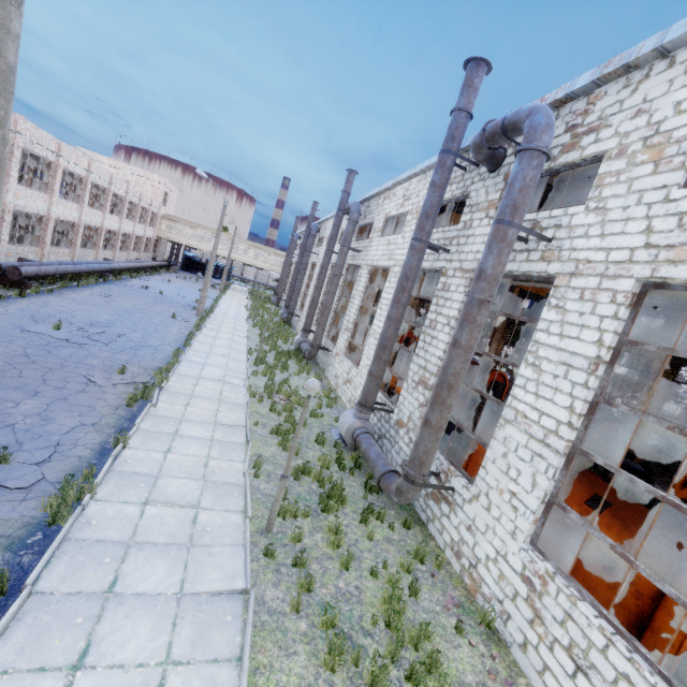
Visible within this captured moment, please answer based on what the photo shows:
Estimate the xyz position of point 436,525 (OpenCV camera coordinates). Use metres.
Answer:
(2.39, 4.68, 8.84)

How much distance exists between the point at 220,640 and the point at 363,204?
20770mm

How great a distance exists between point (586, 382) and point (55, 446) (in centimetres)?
1111

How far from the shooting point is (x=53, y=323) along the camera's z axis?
15.5 meters

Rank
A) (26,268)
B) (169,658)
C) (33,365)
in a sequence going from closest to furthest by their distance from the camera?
(169,658) < (33,365) < (26,268)

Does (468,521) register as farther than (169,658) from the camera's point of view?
Yes

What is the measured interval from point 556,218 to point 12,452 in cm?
1280

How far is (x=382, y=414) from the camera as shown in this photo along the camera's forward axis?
1300 centimetres

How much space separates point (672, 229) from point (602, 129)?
3.05 m

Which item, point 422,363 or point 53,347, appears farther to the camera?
point 53,347

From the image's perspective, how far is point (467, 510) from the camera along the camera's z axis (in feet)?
26.2

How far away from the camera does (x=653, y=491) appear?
5.00 metres

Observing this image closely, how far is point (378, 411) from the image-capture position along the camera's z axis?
13391mm

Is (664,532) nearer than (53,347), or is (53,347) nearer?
(664,532)

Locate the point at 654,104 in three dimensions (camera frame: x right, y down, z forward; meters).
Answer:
(5.59, -4.30, 6.18)

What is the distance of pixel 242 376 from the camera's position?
1628cm

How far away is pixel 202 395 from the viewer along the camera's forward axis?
1288 centimetres

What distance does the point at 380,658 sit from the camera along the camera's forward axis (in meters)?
5.43

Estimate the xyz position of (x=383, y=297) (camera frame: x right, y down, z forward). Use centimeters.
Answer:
(183, -207, 1559)

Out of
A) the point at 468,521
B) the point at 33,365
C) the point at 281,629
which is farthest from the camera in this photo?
the point at 33,365

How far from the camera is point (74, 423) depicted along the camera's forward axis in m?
8.90

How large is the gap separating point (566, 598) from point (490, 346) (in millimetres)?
29992

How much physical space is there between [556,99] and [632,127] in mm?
2359
